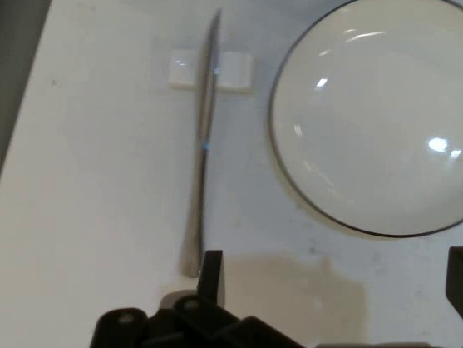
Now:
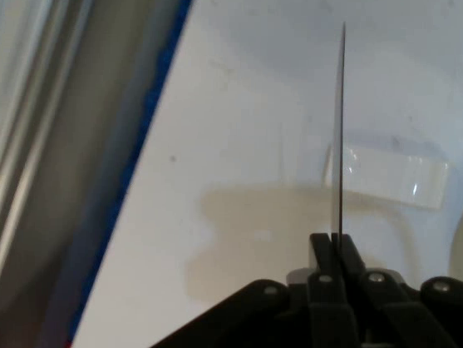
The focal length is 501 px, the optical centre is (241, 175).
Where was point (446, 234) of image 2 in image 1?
[259, 109]
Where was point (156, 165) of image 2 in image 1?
[40, 89]
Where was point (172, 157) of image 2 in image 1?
[52, 81]
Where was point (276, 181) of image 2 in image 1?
[135, 88]
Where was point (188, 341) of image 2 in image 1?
on the gripper
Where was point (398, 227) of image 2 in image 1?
[225, 110]
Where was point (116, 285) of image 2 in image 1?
[13, 192]
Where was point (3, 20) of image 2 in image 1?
out of view
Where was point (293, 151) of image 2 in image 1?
[146, 63]
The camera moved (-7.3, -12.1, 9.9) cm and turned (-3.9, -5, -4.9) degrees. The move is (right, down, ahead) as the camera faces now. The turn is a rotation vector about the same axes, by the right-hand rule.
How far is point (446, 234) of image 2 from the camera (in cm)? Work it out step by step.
In image 1: (259, 109)
Lens distortion: small
With the camera's turn undone = (259, 109) rotated by (3.9, 5, 4.9) degrees = (311, 77)
Disparity in y = 77 − 234 = -157 px
Pixels from centre = 77 − 175 = -98 px
Depth = (focal length × move down − pixels from centre × move ahead) ÷ disparity = (501 × (-12.1) − (-98) × 9.9) ÷ (-157) = (-6062.1 − (-970.2)) ÷ (-157) = -5091.9 ÷ (-157) = 32.4 cm
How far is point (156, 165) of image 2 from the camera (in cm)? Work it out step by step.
In image 1: (40, 89)
Lens distortion: small
With the camera's turn undone = (40, 89) rotated by (3.9, 5, 4.9) degrees = (96, 42)
Disparity in y = 42 − 165 = -123 px
Pixels from centre = 42 − 175 = -133 px
Depth = (focal length × move down − pixels from centre × move ahead) ÷ disparity = (501 × (-12.1) − (-133) × 9.9) ÷ (-123) = (-6062.1 − (-1316.7)) ÷ (-123) = -4745.4 ÷ (-123) = 38.6 cm
